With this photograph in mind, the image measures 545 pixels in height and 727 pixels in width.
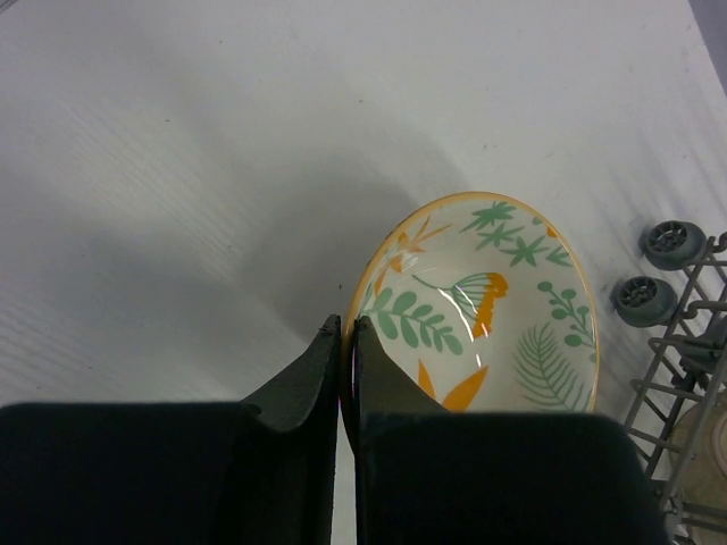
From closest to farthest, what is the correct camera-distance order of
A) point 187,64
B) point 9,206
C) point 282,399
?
point 282,399, point 9,206, point 187,64

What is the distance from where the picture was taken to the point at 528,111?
0.25m

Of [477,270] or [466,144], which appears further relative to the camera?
[466,144]

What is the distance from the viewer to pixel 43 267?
0.15 metres

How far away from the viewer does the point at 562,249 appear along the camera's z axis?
171mm

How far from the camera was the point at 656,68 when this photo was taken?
306 millimetres

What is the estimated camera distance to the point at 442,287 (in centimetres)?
19.0

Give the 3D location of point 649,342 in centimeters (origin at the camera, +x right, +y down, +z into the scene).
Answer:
(18.1, 4.3, 28.5)

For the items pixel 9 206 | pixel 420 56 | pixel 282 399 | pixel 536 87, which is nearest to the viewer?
pixel 282 399

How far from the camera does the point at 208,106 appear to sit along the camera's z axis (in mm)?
174

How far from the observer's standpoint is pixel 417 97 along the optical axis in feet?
0.72

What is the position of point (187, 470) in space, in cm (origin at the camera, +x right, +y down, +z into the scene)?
(-1.4, 1.4, 3.3)

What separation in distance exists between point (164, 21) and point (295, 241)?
97 millimetres

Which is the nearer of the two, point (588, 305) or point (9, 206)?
point (9, 206)

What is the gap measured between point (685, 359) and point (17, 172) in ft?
1.14

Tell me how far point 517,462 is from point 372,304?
0.475ft

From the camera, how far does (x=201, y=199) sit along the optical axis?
0.576 ft

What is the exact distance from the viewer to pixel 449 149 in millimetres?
229

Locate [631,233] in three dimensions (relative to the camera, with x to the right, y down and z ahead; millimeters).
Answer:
(182, -30, 307)

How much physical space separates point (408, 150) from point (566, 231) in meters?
0.12

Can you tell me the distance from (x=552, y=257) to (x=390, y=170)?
8.6 centimetres

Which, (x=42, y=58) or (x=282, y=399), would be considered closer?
(x=282, y=399)

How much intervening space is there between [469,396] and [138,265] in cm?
14.6
